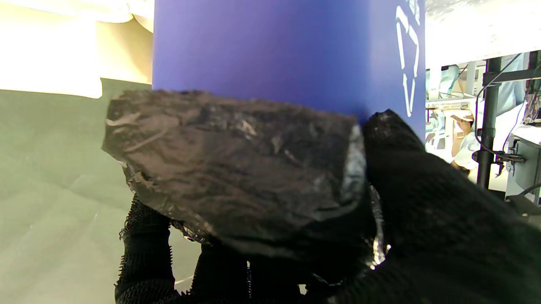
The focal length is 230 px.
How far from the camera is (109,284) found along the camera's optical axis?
0.480m

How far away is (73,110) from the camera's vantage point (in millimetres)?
426

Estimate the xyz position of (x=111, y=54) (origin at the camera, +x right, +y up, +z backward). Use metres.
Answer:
(-0.309, 0.203, -0.462)

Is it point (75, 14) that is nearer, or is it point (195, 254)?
point (75, 14)

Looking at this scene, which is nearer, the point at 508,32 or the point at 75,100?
the point at 75,100

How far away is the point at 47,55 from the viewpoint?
39.9 cm

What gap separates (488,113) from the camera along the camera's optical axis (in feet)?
2.629

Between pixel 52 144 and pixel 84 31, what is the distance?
22.0cm

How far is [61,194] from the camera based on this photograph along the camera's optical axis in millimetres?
420

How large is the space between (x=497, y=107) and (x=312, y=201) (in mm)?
1077

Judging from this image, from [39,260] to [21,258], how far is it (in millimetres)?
26

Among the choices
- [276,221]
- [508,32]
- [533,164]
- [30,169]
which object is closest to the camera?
[276,221]

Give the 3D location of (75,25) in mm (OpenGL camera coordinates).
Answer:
(-352, 241, -424)

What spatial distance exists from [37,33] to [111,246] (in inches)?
16.47

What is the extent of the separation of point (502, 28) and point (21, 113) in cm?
90.3

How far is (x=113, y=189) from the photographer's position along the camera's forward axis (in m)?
0.474

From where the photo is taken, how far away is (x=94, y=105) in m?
0.447

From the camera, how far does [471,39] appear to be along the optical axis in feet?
1.666

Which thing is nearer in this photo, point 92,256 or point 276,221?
point 276,221

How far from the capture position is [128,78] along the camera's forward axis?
1.582 feet

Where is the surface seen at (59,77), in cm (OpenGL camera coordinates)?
(-37.0, 14.0, -41.0)

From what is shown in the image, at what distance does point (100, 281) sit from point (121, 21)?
534mm

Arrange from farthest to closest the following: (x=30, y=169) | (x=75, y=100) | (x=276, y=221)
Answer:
(x=75, y=100) > (x=30, y=169) > (x=276, y=221)
